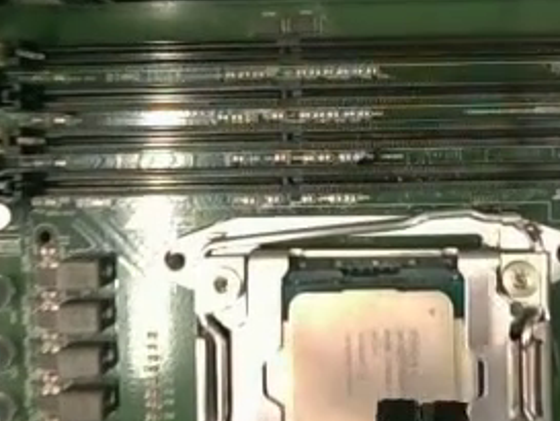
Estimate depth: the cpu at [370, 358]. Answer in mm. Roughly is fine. 191 mm
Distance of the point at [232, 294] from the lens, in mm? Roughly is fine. 195 mm
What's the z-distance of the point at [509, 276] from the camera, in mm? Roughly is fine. 187 mm
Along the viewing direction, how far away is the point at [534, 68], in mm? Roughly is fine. 186 mm
